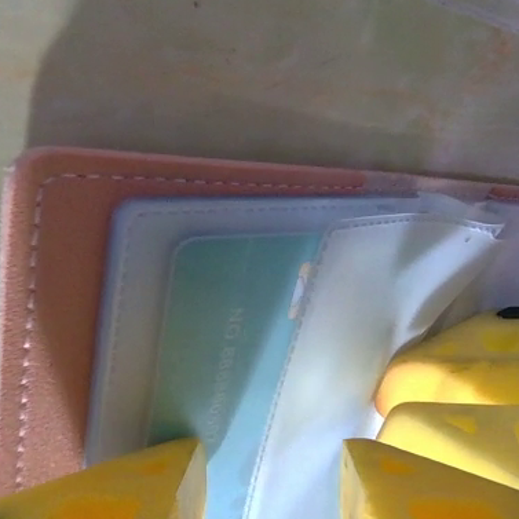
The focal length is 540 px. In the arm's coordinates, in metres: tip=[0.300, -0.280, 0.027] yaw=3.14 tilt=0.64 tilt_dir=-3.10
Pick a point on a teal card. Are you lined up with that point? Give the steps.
Teal card: pixel (218, 346)
Where the gripper would land if lowered vertically: (248, 407)
Offset right in the picture ≈ -0.006 m
Offset up in the picture ≈ 0.016 m
Picture right, in the arm's axes = (cos(yaw), sin(yaw)) = (cos(3.14), sin(3.14)) = (-1.000, 0.002)
Picture up, in the arm's axes = (-sin(yaw), cos(yaw)) = (-0.002, -1.000)
Move = offset right × picture right + offset up × picture up = -0.006 × (-1.000, 0.002) + 0.016 × (-0.002, -1.000) = (0.006, -0.016) m
New position = tip + move = (0.300, -0.280) + (0.006, -0.016) = (0.306, -0.296) m
Length of the move = √(0.006² + (-0.016)²) = 0.017 m
Lined up (within 0.02 m)? 0.017 < 0.02, so yes
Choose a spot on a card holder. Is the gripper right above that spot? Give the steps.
Card holder: pixel (53, 304)
Where the gripper would land if lowered vertically: (248, 407)
Offset right in the picture ≈ -0.030 m
Offset up in the picture ≈ 0.032 m
Picture right, in the arm's axes = (cos(yaw), sin(yaw)) = (cos(3.14), sin(3.14)) = (-1.000, 0.002)
Picture up, in the arm's axes = (-sin(yaw), cos(yaw)) = (-0.002, -1.000)
Move = offset right × picture right + offset up × picture up = -0.030 × (-1.000, 0.002) + 0.032 × (-0.002, -1.000) = (0.030, -0.032) m
New position = tip + move = (0.300, -0.280) + (0.030, -0.032) = (0.330, -0.312) m
Length of the move = √(0.030² + (-0.032)²) = 0.044 m
Lined up (within 0.02 m)? 0.044 ≥ 0.02, so no
